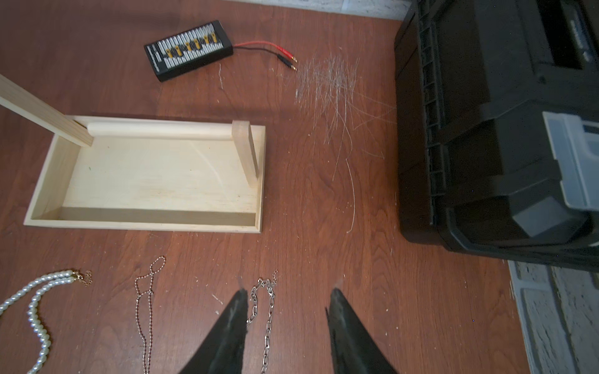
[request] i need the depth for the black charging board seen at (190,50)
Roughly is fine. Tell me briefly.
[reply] Somewhere near 38 cm.
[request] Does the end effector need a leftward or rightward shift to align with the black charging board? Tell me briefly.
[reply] Left, no doubt.
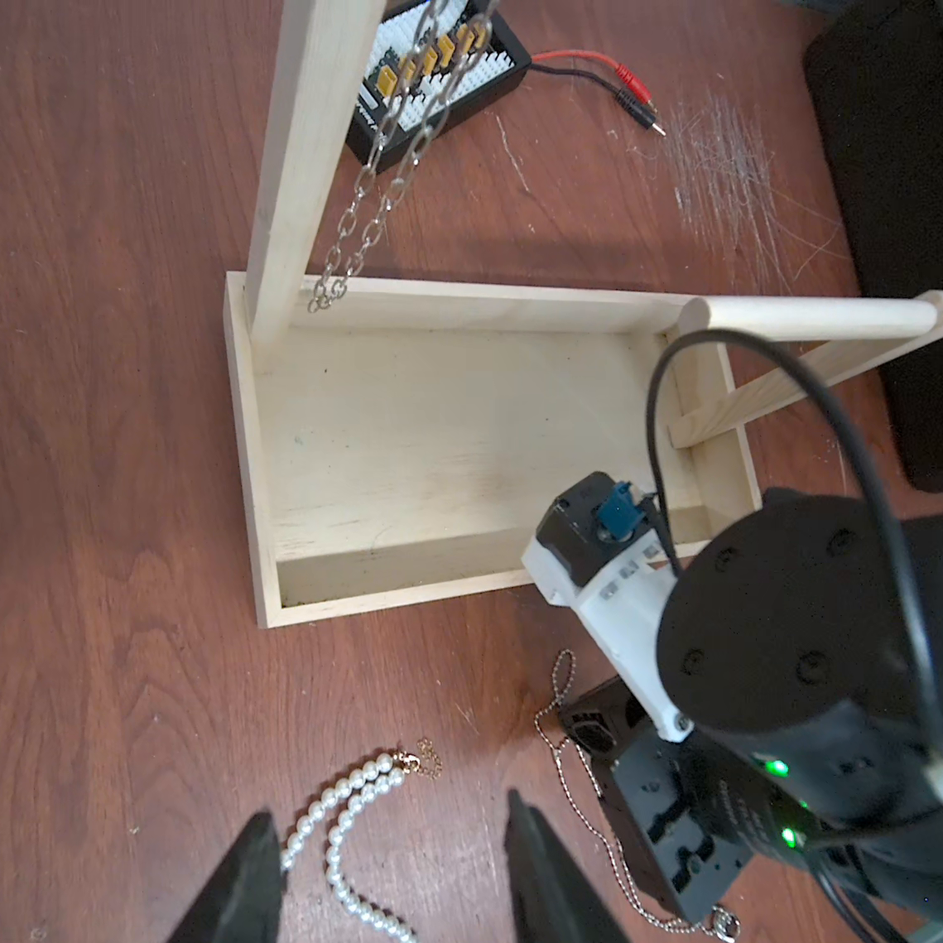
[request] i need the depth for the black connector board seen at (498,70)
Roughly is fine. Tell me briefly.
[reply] Somewhere near 36 cm.
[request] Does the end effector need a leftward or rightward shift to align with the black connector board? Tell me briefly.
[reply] Right, no doubt.
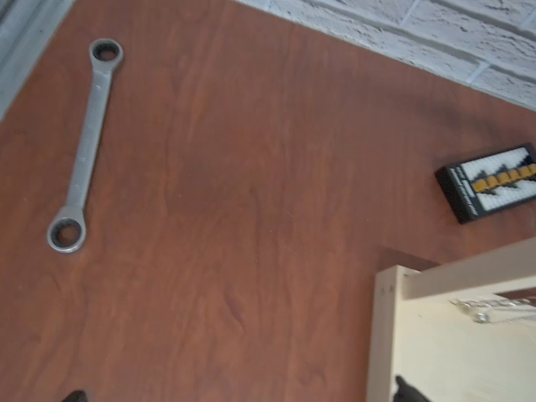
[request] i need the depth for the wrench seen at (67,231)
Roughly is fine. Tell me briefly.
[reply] Somewhere near 30 cm.
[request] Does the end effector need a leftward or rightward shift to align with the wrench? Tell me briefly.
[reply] Left, no doubt.
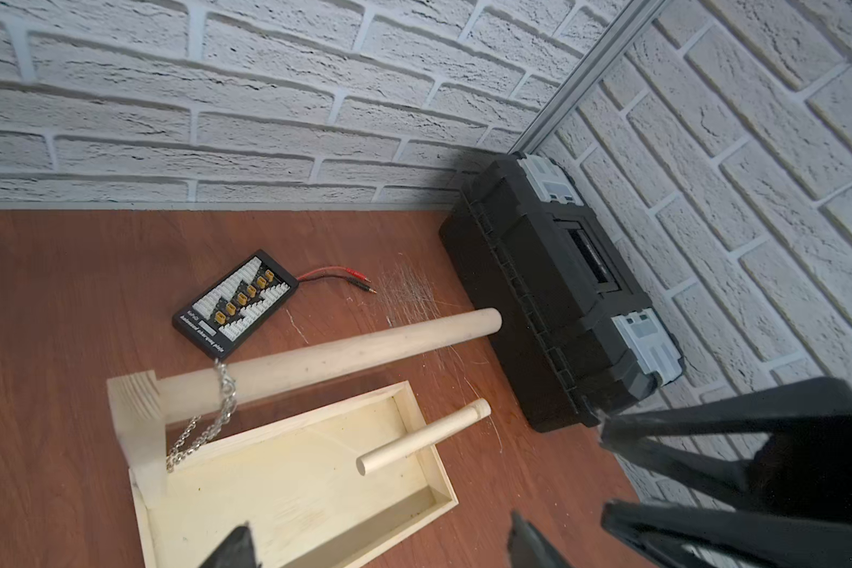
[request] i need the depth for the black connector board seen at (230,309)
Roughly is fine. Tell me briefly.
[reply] Somewhere near 42 cm.
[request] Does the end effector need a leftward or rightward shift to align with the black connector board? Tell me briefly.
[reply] Left, no doubt.
